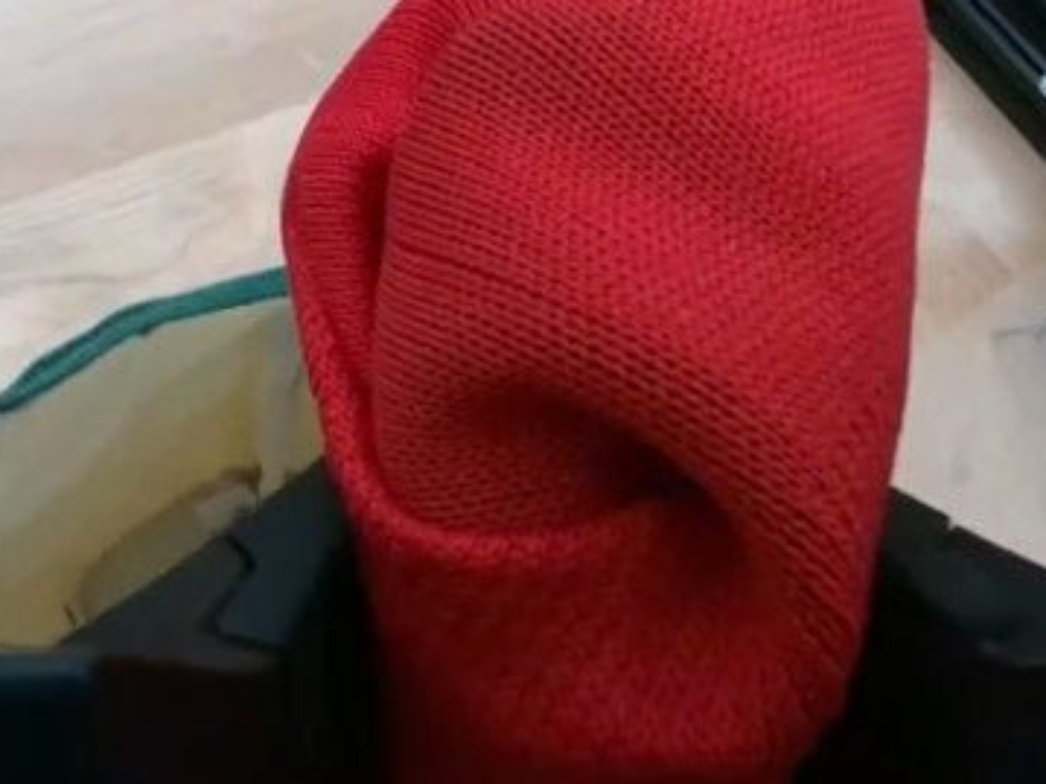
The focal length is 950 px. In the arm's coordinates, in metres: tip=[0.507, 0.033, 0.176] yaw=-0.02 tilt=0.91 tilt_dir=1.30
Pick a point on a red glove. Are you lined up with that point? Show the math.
Red glove: pixel (624, 327)
Spot straight below the gripper: (543, 441)
Error right in the image: about -0.013 m (measured in the arm's xy plane; from this camera angle, the point appears right of the landing spot)
Error up in the image: about -0.009 m (measured in the arm's xy plane; from this camera angle, the point appears above the landing spot)
Image right, in the arm's axes = (cos(yaw), sin(yaw)) = (cos(-0.02), sin(-0.02)) = (1.000, -0.020)
Image up, in the arm's axes = (-sin(yaw), cos(yaw)) = (0.020, 1.000)
Move = error right * image right + error up * image up = -0.013 * (1.000, -0.020) + (-0.009) * (0.020, 1.000) = (-0.013, -0.009) m
New position = tip + move = (0.507, 0.033) + (-0.013, -0.009) = (0.494, 0.024) m
Distance to move = sqrt((-0.013)^2 + (-0.009)^2) = 0.016 m
Lined up (within 0.02 m)? 0.016 < 0.02, so yes
